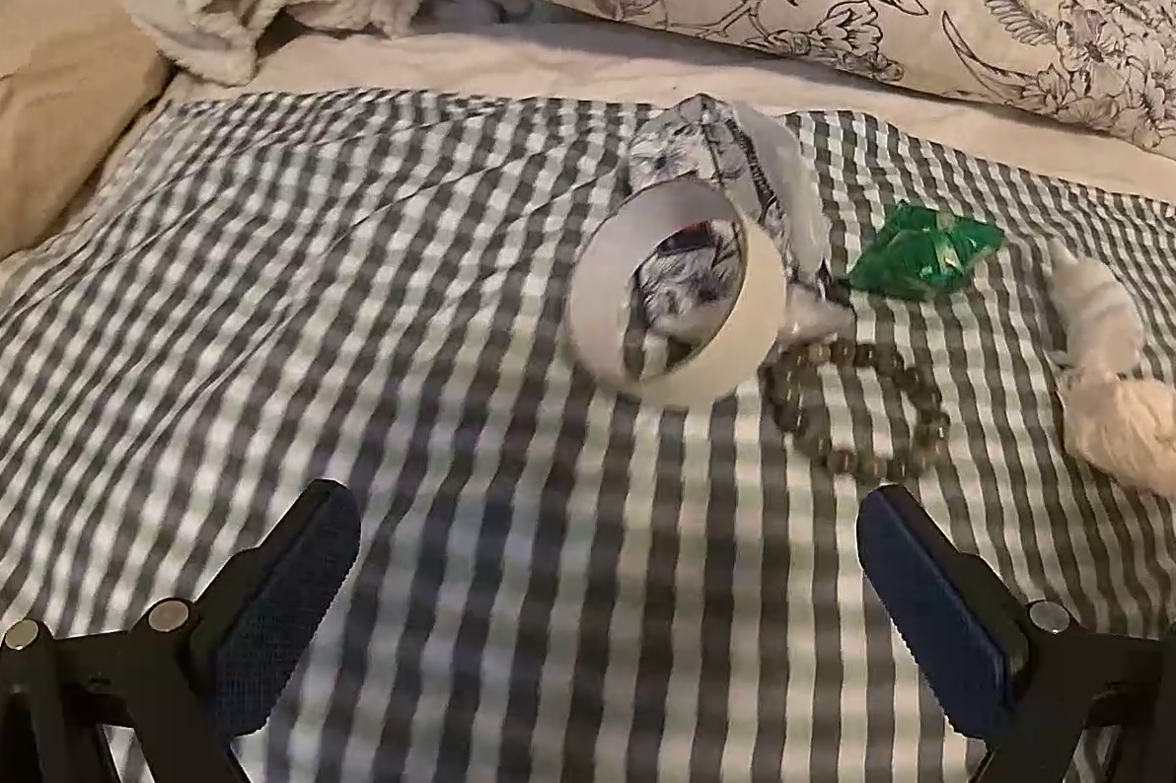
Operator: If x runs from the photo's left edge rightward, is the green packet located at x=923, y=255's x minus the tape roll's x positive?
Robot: Yes
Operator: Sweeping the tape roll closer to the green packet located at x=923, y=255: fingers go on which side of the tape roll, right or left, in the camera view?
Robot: Left
